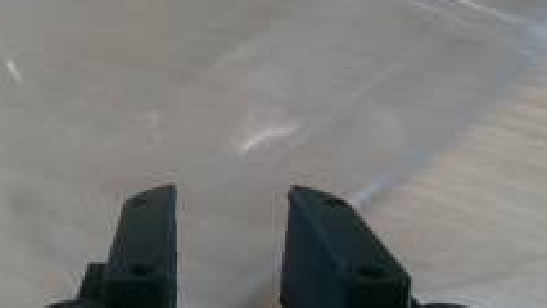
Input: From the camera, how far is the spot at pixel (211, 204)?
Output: about 14.7 cm
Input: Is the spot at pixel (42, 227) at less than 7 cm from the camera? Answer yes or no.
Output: no
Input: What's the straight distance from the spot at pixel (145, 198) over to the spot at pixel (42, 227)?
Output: about 5.6 cm
